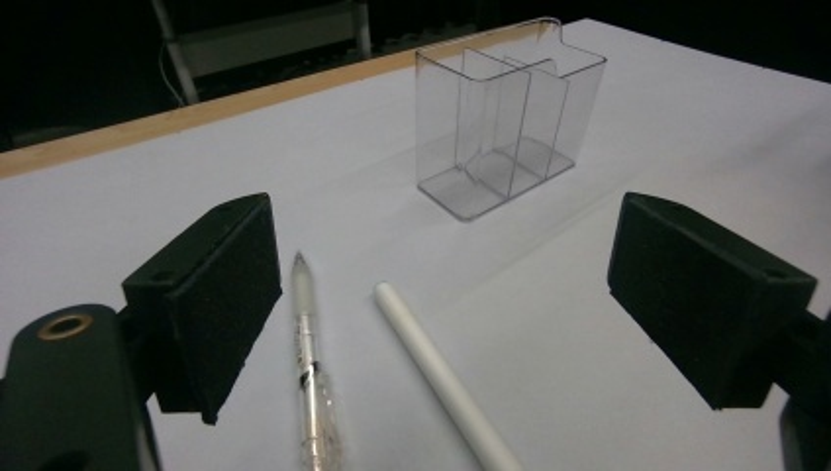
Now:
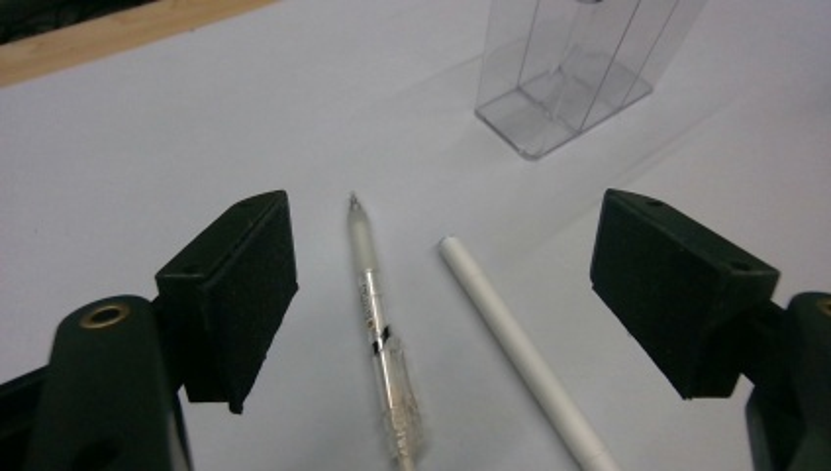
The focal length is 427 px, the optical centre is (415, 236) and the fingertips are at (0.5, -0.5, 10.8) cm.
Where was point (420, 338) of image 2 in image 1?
[349, 377]
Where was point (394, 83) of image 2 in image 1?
[348, 166]
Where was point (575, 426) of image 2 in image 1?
[496, 455]
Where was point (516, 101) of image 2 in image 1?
[453, 176]
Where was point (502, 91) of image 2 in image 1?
[442, 169]
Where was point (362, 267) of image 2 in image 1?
[299, 310]
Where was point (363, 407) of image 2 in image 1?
[286, 440]
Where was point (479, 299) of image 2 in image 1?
[406, 337]
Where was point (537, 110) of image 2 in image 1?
[470, 182]
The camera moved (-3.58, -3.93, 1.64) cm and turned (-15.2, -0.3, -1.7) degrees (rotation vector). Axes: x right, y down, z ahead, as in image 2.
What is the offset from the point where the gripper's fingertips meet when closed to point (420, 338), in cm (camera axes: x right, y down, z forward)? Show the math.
Same point in image 1: (349, 377)
Lens distortion: small
Without the rotation = (349, 377) rotated by (15.2, 0.3, 1.7) degrees = (352, 257)
Disparity in y = 257 - 338 = -81 px
Pixels from centre = 257 - 236 = 21 px
Depth = (focal length × move down - pixels from centre × move ahead) / disparity = (427 × (-3.93) - 21 × 1.64) / (-81) = (-1678.11 - 34.44) / (-81) = -1712.55 / (-81) = 21.1 cm
Right of the camera = (x - centre x) × depth / focal length = (420 - 415) × 21.1 / 427 = 0.2 cm
Down from the camera = (y - centre y) × depth / focal length = (338 - 236) × 21.1 / 427 = 5.0 cm
Offset = (right, down, depth) - fingertips = (0.2, 5.0, 21.1) - (0.5, -0.5, 10.8) = (-0.3, 5.5, 10.3) cm
Between the fingers? no
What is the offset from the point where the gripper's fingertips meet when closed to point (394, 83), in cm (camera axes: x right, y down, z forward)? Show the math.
Same point in image 1: (348, 166)
Lens distortion: small
Without the rotation = (348, 166) rotated by (15.2, 0.3, 1.7) degrees = (349, 39)
Disparity in x = 349 - 394 = -45 px
Pixels from centre = 349 - 415 = -66 px
Depth = (focal length × move right - pixels from centre × move ahead) / disparity = (427 × (-3.58) - (-66) × 1.64) / (-45) = (-1528.66 - (-108.24)) / (-45) = -1420.42 / (-45) = 31.6 cm
Right of the camera = (x - centre x) × depth / focal length = (394 - 415) × 31.6 / 427 = -1.6 cm
Down from the camera = (y - centre y) × depth / focal length = (83 - 236) × 31.6 / 427 = -11.3 cm
Offset = (right, down, depth) - fingertips = (-1.6, -11.3, 31.6) - (0.5, -0.5, 10.8) = (-2.1, -10.8, 20.8) cm
Between the fingers? no
